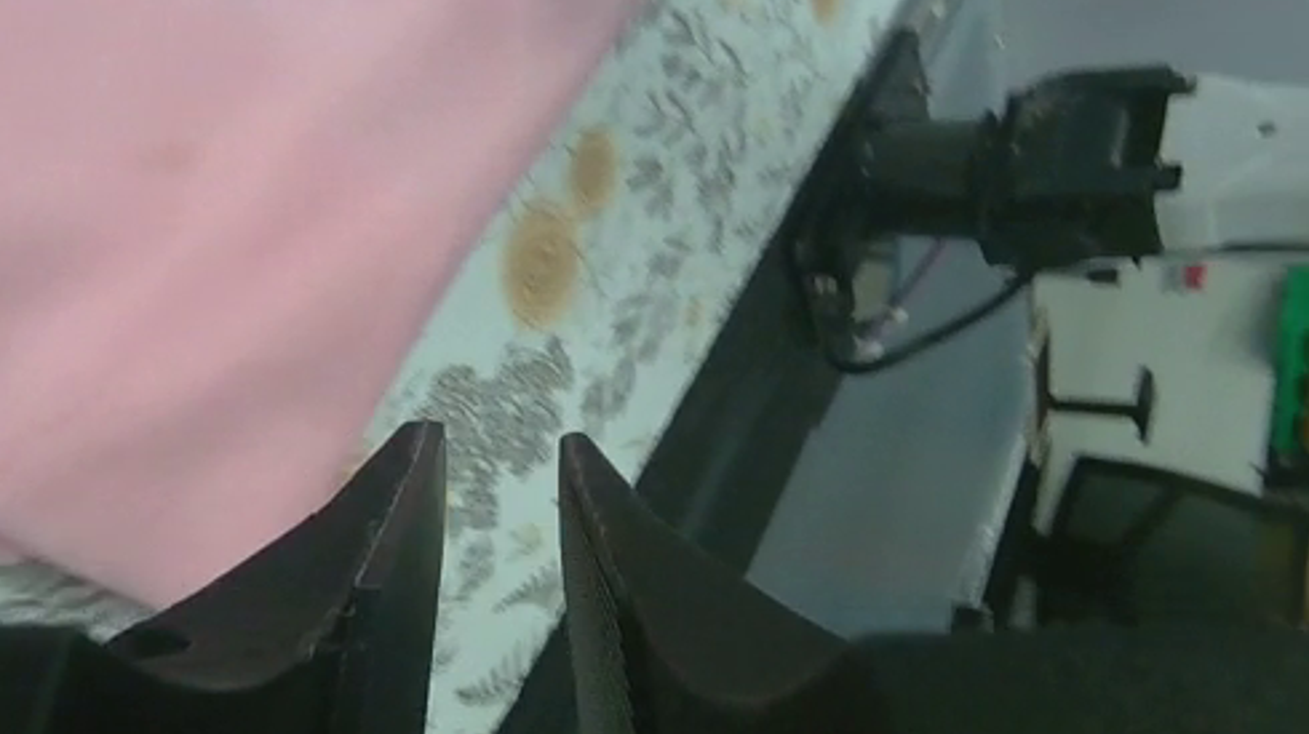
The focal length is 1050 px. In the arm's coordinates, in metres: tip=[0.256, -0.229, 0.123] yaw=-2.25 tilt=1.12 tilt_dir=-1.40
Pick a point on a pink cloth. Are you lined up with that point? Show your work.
Pink cloth: pixel (134, 17)
Where the gripper would land if lowered vertically: (134, 377)
Offset right in the image ≈ 0.010 m
Offset up in the image ≈ 0.069 m
Image right, in the arm's axes = (cos(yaw), sin(yaw)) = (cos(-2.25), sin(-2.25)) = (-0.628, -0.778)
Image up, in the arm's axes = (-sin(yaw), cos(yaw)) = (0.778, -0.628)
Move = offset right × image right + offset up × image up = 0.010 × (-0.628, -0.778) + 0.069 × (0.778, -0.628) = (0.047, -0.051) m
Goal = tip + move = (0.256, -0.229) + (0.047, -0.051) = (0.303, -0.280) m
Length of the move = √(0.047² + (-0.051)²) = 0.069 m
Lined up (within 0.02 m)? 0.069 ≥ 0.02, so no
